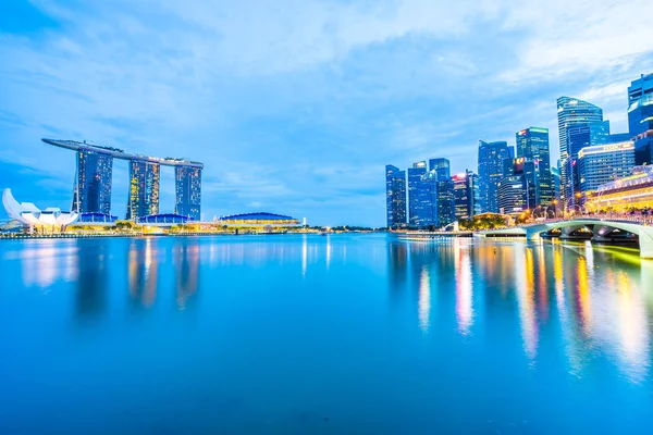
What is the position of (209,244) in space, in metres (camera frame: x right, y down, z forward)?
(-26.80, 6.11, 78.75)

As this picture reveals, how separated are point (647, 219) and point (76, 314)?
145ft

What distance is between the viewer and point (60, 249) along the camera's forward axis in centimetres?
5738

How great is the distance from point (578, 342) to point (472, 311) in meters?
4.26

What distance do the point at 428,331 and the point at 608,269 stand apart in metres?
24.2

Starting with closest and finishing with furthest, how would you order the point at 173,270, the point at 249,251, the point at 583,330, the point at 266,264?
the point at 583,330
the point at 173,270
the point at 266,264
the point at 249,251

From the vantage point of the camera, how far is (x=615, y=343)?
10.3 meters

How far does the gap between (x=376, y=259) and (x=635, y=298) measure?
2574 cm

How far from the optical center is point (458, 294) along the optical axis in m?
18.2

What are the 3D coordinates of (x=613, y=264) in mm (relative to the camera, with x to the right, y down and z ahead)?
(24834, 4100, 29766)

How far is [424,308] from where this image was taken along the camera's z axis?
15.2m

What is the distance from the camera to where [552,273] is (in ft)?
83.4

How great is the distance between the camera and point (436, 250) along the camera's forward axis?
5197cm

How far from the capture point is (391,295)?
18609 millimetres

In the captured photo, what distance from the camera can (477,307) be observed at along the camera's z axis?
15.2 meters

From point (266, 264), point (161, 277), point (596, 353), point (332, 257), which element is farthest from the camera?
point (332, 257)

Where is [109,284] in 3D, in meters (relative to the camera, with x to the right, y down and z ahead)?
(-13.77, 4.24, 21.80)

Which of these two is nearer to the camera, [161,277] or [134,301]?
[134,301]

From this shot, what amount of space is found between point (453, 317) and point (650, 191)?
96.1m

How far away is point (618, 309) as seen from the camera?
14.4 meters

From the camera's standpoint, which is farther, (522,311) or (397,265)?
(397,265)

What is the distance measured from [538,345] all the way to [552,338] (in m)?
0.92

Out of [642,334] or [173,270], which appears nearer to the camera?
[642,334]
